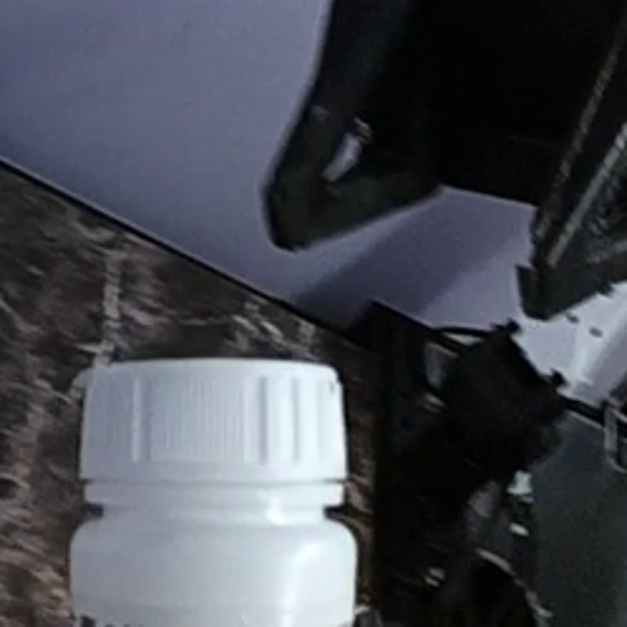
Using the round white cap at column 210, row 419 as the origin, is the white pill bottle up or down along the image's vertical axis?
down

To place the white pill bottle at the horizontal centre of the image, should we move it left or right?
right

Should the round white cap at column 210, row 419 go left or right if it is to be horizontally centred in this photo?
right

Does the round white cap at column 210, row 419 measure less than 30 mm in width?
Yes

